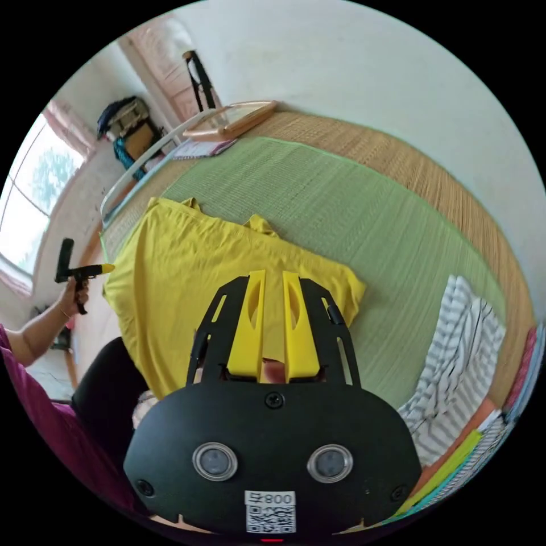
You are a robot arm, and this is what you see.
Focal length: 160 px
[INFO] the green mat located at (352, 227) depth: 28.6 cm
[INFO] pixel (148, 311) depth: 29.5 cm
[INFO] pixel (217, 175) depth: 42.0 cm
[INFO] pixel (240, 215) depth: 34.7 cm
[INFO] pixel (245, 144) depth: 44.8 cm
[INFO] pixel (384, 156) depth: 32.1 cm
